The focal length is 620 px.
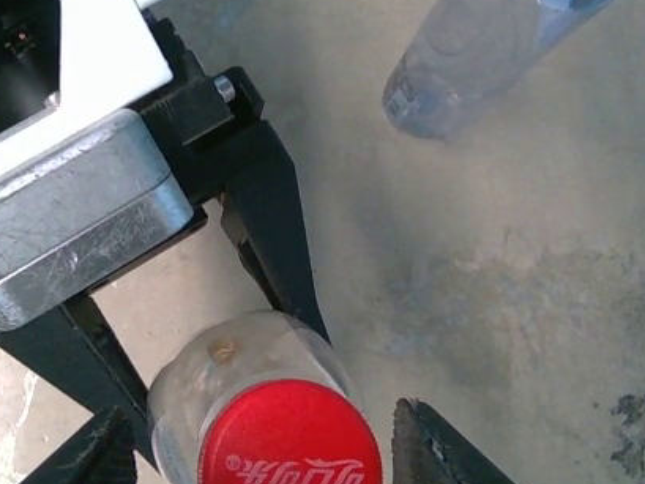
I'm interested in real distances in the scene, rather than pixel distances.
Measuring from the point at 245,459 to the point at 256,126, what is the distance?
0.102m

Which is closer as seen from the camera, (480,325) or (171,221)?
(171,221)

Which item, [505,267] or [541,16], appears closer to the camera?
[541,16]

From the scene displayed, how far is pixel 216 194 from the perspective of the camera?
0.178m

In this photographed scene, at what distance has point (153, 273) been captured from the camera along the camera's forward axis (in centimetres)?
34.0

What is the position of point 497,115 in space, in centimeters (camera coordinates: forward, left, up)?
(39.6, -10.8, 7.9)

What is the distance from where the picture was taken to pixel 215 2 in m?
0.376

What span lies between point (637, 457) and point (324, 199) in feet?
0.756

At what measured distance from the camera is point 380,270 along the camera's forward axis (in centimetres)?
36.4

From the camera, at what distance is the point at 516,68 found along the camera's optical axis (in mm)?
291

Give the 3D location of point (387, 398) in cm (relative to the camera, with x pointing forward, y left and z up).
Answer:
(35.2, -3.5, -8.6)

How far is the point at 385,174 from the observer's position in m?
0.375

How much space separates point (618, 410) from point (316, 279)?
0.622 feet

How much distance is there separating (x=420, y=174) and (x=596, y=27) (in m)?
0.163

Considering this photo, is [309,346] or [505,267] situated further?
[505,267]

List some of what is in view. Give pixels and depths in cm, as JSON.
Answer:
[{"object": "bright red cap", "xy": [287, 476], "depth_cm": 9.9}]

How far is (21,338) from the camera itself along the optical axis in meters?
0.156

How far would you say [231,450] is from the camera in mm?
98
